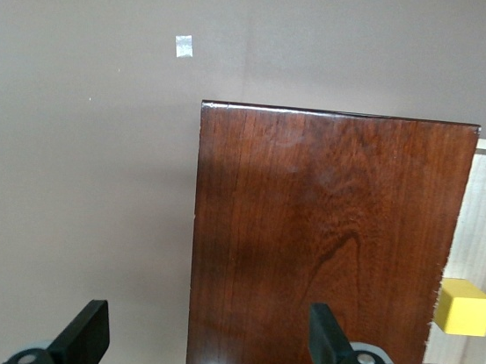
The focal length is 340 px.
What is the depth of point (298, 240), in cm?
33.8
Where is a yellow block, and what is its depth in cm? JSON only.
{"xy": [465, 308], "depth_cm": 38.8}
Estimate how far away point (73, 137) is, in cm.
53.6
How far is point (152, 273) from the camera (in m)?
0.58
